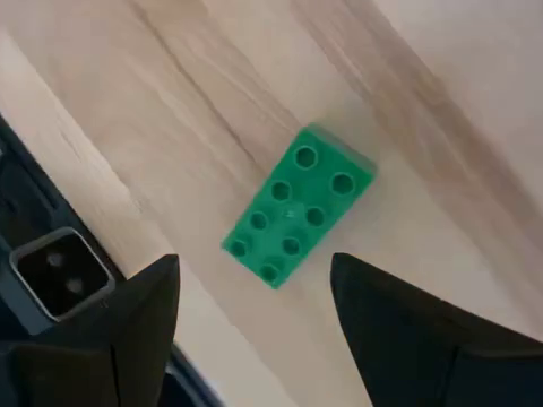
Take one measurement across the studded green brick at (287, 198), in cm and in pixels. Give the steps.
Actual size: about 3.1 cm
Edge pixels: (265, 180), (328, 230)
Size in the image = sqrt((328 - 265)^2 + (230 - 180)^2) = 80 px
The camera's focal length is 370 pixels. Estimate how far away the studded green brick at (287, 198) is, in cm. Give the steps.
Distance from the camera = focal length * actual size / size in the image = 370 * 3.1 / 80 = 14.3 cm
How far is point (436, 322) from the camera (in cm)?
6.4
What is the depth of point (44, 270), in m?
0.189
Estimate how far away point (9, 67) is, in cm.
21.1
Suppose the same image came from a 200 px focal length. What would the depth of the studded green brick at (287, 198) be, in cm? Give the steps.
Distance from the camera = focal length * actual size / size in the image = 200 * 3.1 / 80 = 7.8 cm
